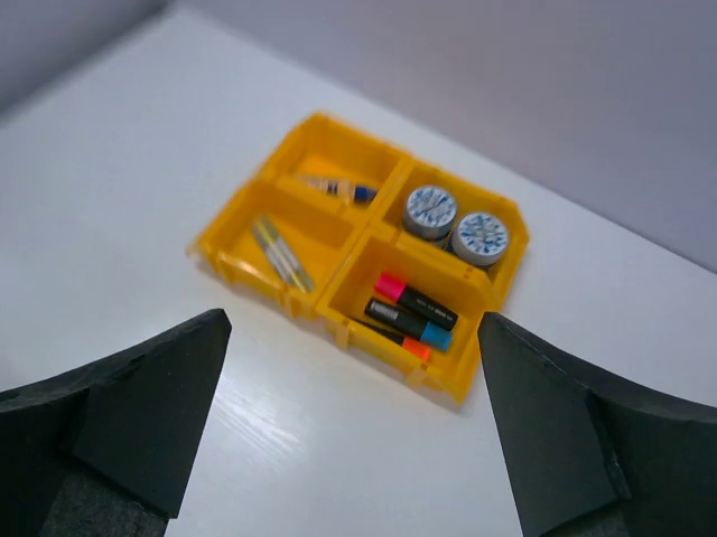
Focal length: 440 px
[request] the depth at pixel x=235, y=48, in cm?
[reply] Roughly 74.7 cm
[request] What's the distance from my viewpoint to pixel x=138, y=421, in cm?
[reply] Roughly 9.4 cm
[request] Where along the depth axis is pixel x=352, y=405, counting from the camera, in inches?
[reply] Roughly 18.8 in
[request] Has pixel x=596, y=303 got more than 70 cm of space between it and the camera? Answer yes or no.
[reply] No
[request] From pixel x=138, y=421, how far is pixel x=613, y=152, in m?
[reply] Roughly 0.606 m
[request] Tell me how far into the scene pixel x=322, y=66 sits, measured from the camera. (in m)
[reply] Roughly 0.700 m
